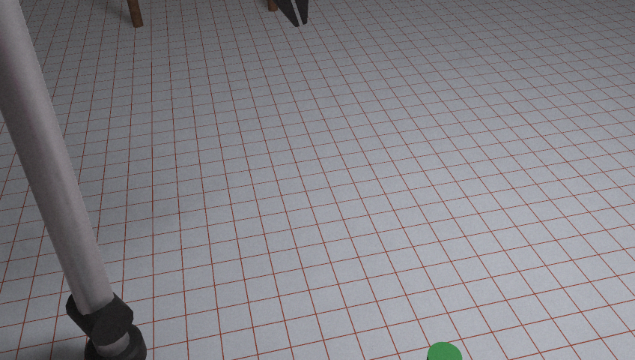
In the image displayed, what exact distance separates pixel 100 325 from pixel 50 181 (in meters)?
0.194

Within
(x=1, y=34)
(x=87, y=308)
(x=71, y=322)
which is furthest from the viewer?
(x=71, y=322)

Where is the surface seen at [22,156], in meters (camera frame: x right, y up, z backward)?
(-0.263, 0.021, -0.497)

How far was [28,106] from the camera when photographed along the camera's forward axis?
0.469 metres

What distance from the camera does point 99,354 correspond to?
67.3 centimetres

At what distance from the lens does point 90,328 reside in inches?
24.27

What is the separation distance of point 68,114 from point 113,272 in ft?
1.662

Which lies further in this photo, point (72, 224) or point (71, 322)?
point (71, 322)

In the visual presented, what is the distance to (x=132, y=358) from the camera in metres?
0.675

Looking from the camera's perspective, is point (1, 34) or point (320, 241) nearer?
point (1, 34)

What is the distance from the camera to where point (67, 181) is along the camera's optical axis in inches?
20.73

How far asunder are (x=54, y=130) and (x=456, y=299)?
21.58 inches

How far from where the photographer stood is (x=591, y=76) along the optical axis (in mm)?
1253

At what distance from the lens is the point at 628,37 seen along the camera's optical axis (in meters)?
1.402

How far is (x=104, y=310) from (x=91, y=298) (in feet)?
0.070

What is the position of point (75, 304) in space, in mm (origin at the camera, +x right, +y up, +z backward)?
(-276, -142, -636)

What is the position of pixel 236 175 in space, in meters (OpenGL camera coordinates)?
(-0.146, 0.007, -1.002)

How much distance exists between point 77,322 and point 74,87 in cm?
79.6

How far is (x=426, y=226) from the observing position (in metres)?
0.886

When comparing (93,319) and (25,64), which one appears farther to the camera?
(93,319)

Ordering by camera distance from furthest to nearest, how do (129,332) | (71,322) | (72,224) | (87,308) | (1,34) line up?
(71,322) → (129,332) → (87,308) → (72,224) → (1,34)

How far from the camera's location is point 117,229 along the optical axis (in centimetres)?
90.0

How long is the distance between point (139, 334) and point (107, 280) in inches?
4.42
